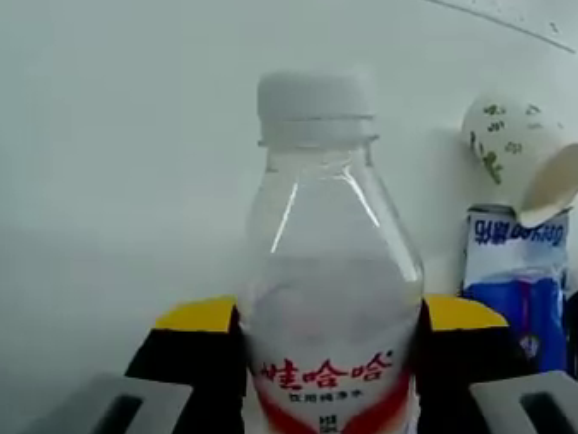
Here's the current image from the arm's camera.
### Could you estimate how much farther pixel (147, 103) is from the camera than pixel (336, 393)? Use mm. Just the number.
121

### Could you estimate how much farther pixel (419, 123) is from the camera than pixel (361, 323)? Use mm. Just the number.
161

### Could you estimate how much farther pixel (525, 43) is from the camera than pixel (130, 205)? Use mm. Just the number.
127

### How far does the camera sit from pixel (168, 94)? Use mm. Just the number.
215

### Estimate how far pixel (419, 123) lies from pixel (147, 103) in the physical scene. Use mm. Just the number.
190

